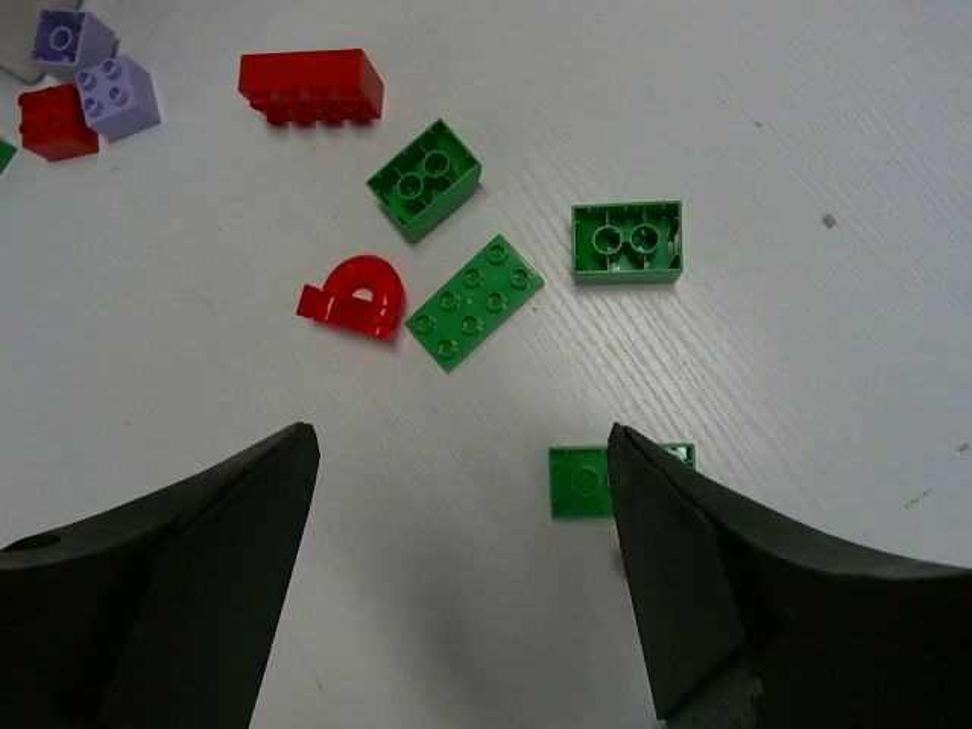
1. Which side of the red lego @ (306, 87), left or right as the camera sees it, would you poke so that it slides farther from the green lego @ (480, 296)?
right
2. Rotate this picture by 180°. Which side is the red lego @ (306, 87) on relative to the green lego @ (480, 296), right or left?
right
